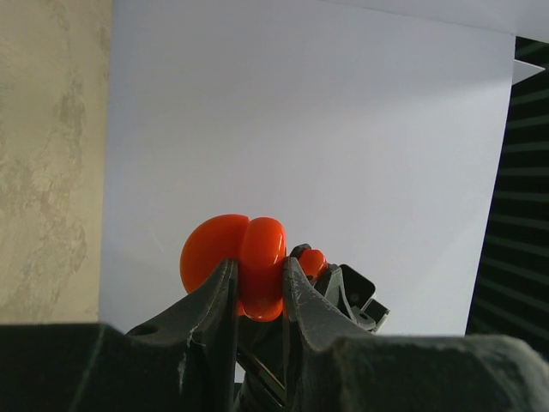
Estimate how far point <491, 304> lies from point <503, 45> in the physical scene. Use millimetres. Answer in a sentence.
Measured point to point, point <503, 45> and point <491, 304> are 2252 millimetres apart.
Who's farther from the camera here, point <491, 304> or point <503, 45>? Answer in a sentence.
Given point <491, 304> and point <503, 45>, the farther one from the lens is point <491, 304>.
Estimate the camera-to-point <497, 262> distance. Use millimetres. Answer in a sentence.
Relative to the camera, point <497, 262> sits at a depth of 2435 millimetres.
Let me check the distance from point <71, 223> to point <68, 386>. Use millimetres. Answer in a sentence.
Measured point to point, point <71, 223> and point <68, 386> are 552 millimetres apart.
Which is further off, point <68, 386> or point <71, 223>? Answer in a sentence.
As for point <68, 386> and point <71, 223>, the farther away is point <71, 223>.
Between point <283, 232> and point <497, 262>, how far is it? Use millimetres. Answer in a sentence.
Going straight from point <497, 262> to point <283, 232> covers 2821 millimetres.
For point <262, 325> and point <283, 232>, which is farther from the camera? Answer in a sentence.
Comparing point <283, 232> and point <262, 325>, the more distant object is point <262, 325>.
